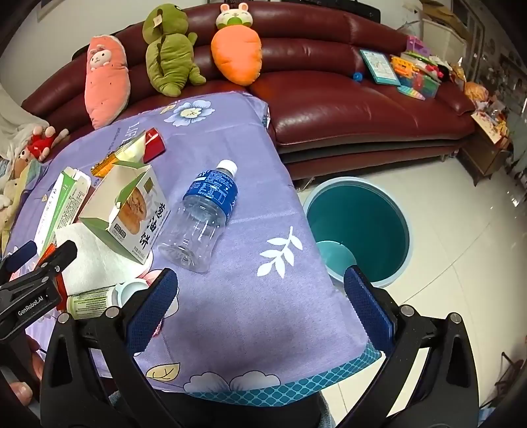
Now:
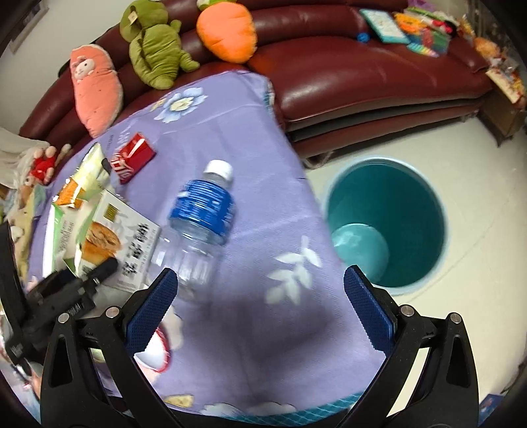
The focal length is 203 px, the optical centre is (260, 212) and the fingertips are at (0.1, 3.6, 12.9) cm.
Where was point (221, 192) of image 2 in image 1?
[231, 181]
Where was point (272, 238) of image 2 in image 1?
[264, 225]
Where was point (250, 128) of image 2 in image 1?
[251, 142]
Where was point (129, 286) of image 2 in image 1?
[140, 255]
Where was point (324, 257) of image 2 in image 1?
[306, 243]
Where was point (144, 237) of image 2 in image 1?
[160, 214]
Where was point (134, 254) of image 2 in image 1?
[151, 227]
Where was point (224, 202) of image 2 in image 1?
[232, 190]
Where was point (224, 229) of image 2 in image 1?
[229, 212]
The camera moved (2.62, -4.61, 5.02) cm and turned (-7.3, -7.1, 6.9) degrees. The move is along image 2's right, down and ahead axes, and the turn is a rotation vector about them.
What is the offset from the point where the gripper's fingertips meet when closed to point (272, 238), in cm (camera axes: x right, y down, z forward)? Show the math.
Same point in image 1: (264, 225)
Lens distortion: small
Without the rotation = (264, 225) rotated by (7.3, 7.1, -6.9) degrees = (289, 197)
Disparity in y = 197 − 238 = -41 px
Pixels from centre = 197 − 212 = -15 px
Depth = (focal length × move down − pixels from centre × move ahead) ÷ disparity = (203 × (-4.61) − (-15) × 5.02) ÷ (-41) = (-935.83 − (-75.3)) ÷ (-41) = -860.53 ÷ (-41) = 21.0 cm
Right of the camera = (x − centre x) × depth ÷ focal length = (272 − 260) × 21.0 ÷ 203 = 1.2 cm
Down from the camera = (y − centre y) × depth ÷ focal length = (238 − 212) × 21.0 ÷ 203 = 2.7 cm
From the fingertips = (right, down, depth) − fingertips = (1.2, 2.7, 21.0) − (0.1, 3.6, 12.9) = (1.1, -0.9, 8.1) cm
Between the fingers? no
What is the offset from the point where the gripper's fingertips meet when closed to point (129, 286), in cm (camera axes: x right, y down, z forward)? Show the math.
Same point in image 1: (140, 255)
Lens distortion: too large to triangulate
Depth ≈ 18.9 cm
Right of the camera ≈ -15.3 cm
Down from the camera ≈ 8.7 cm
From the fingertips = (right, down, depth) − fingertips = (-15.3, 8.7, 18.9) − (0.1, 3.6, 12.9) = (-15.4, 5.1, 6.0) cm
Between the fingers? no
